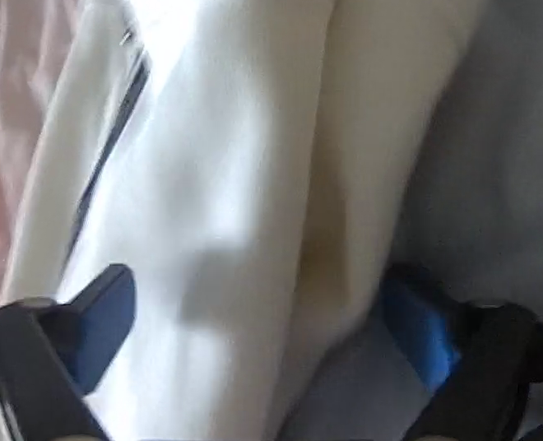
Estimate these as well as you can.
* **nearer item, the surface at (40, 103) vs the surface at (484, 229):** The surface at (484, 229)
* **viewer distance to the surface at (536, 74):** 12.7 centimetres
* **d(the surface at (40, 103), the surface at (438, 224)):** 31.2 centimetres
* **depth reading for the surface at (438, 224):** 14.4 centimetres
